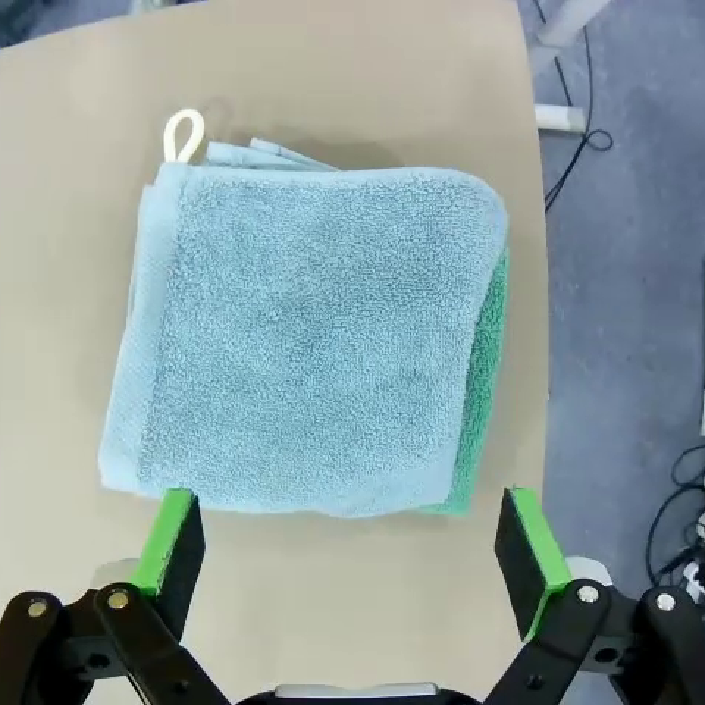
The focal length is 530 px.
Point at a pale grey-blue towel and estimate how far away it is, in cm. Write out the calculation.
Location: (309, 345)
Opposite edges: (129, 310), (498, 364)
Apparent size = sqrt((498 - 129)**2 + (364 - 310)**2) = 373 px
Actual size ~ 19.4 cm
Distance from the camera = focal length * actual size / apparent size = 530 * 19.4 / 373 = 27.6 cm
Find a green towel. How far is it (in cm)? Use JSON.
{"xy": [485, 369], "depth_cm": 27.8}
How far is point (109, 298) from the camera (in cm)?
30.1
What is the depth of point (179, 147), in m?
0.288
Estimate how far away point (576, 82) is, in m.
1.106
